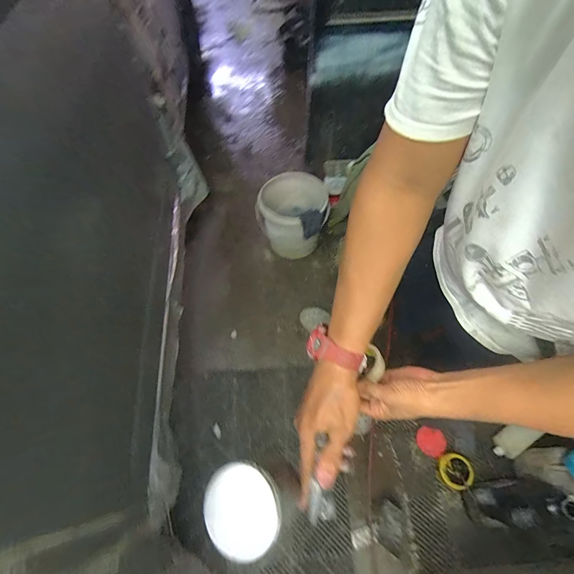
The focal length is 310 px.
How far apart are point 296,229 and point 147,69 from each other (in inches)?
29.85

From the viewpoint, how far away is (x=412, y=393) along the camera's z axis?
0.437 meters

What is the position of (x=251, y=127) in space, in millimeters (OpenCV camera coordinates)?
(-219, -982, 1898)

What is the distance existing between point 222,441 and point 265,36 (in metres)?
2.537

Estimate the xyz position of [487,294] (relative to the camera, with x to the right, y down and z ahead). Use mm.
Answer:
(250, 9, 385)

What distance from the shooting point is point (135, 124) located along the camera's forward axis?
1.114 meters

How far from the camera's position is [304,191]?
4.607ft

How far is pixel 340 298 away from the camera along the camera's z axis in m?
0.374

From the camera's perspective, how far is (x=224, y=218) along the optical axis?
1.628 meters

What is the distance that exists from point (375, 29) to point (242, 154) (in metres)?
1.014

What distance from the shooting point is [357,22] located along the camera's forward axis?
0.911 meters

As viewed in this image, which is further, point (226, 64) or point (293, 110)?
point (226, 64)

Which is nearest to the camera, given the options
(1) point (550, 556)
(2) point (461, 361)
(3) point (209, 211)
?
(2) point (461, 361)

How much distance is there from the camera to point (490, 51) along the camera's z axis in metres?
0.211

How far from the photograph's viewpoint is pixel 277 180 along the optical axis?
136.5cm

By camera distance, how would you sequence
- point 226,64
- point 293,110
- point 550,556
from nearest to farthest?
point 550,556
point 293,110
point 226,64

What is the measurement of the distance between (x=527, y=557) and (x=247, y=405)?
996 millimetres

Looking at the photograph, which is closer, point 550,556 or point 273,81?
point 550,556

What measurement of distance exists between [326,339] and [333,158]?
125.2 centimetres

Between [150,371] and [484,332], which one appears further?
[150,371]

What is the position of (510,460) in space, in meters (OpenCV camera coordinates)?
(0.757, 0.588, 1.046)

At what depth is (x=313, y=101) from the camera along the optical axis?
3.947 ft

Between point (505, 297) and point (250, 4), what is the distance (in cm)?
264.3
